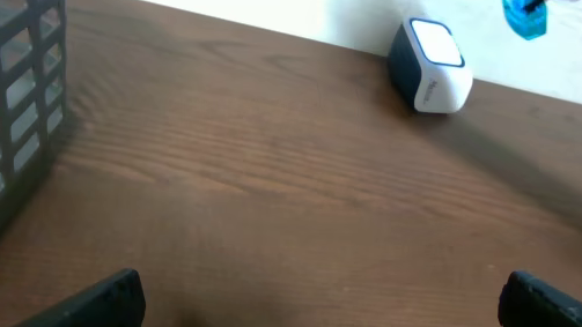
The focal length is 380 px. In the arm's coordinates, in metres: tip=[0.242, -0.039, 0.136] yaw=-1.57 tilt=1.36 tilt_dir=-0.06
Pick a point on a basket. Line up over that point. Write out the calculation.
Basket: at (7, 111)
Spot straight below the gripper: below the picture
Offset right in the picture ~ -0.146 m
Offset up in the picture ~ 0.106 m
Picture right, in the arm's axes = (cos(yaw), sin(yaw)) = (cos(-1.57), sin(-1.57)) = (0.001, -1.000)
Picture up, in the arm's axes = (-sin(yaw), cos(yaw)) = (1.000, 0.001)
Move = offset right * picture right + offset up * picture up = -0.146 * (0.001, -1.000) + 0.106 * (1.000, 0.001) = (0.106, 0.146) m
Target = tip + move = (0.242, -0.039) + (0.106, 0.146) = (0.348, 0.107) m
Distance to move = sqrt(0.106**2 + 0.146**2) = 0.180 m
Lined up already (within 0.02 m)? 0.180 >= 0.02, so no
